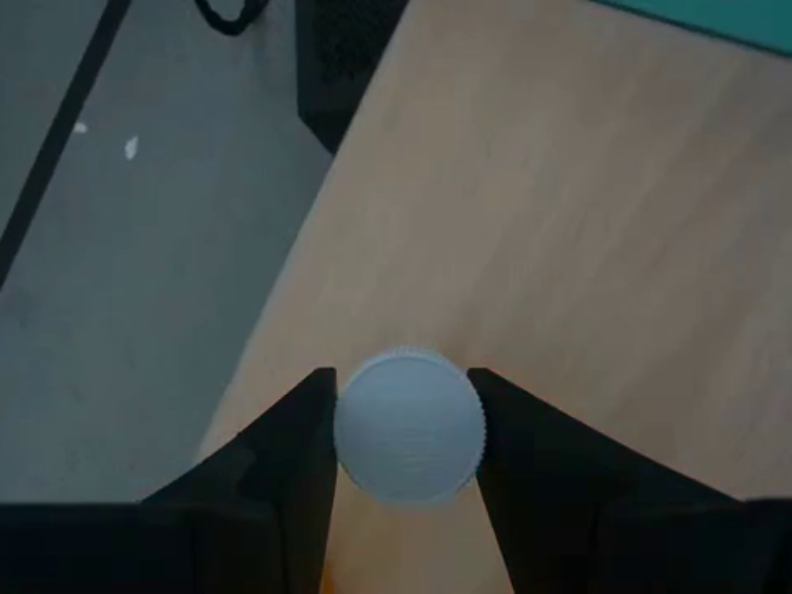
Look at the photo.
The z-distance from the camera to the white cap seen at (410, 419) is 9 centimetres.
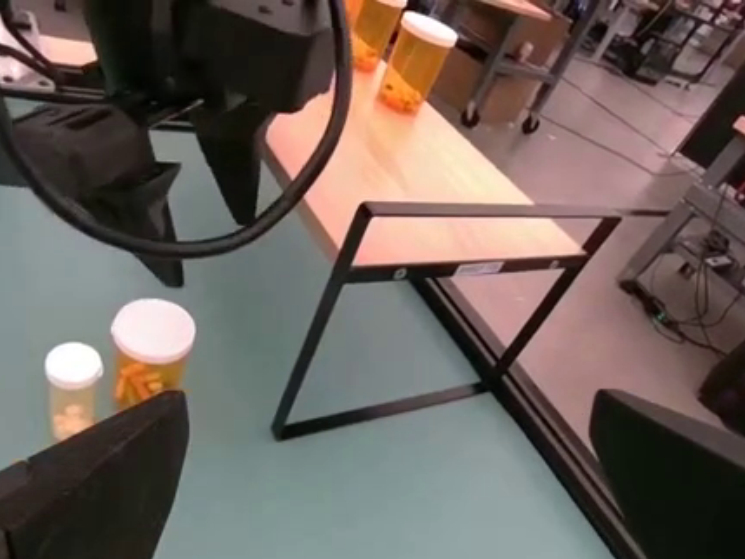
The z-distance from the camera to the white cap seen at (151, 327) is 32 centimetres.
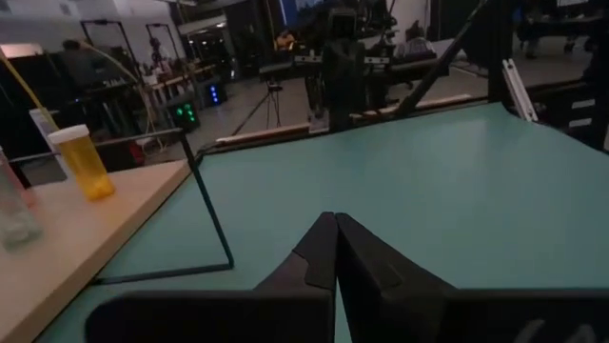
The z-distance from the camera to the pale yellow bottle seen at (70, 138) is 25 centimetres.
